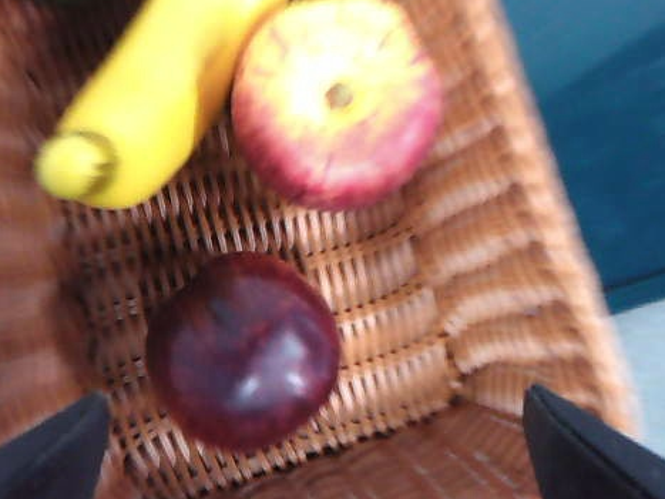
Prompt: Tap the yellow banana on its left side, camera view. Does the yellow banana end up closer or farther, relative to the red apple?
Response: Closer.

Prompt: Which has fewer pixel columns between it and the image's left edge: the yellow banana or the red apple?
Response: The yellow banana.

